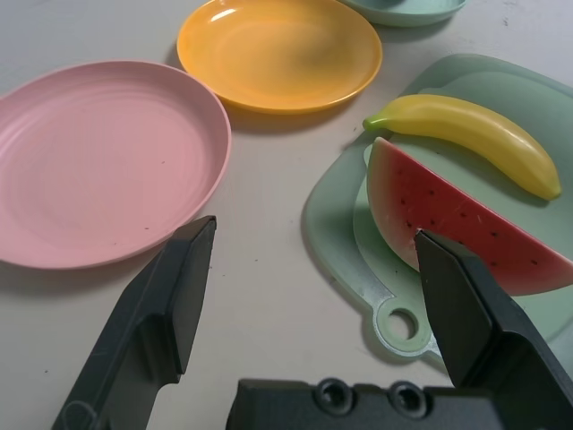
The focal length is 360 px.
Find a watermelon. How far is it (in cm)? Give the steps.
Location: (457, 225)
Edges: (371, 184), (536, 292)
Span in pixels = sqrt((536 - 371)^2 + (292 - 184)^2) = 197 px
True span: about 10.5 cm
Distance from the camera = focal length * true span / span in pixels = 360 * 10.5 / 197 = 19.2 cm
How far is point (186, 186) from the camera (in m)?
0.260
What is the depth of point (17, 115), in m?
0.282
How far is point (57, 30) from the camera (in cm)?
39.2
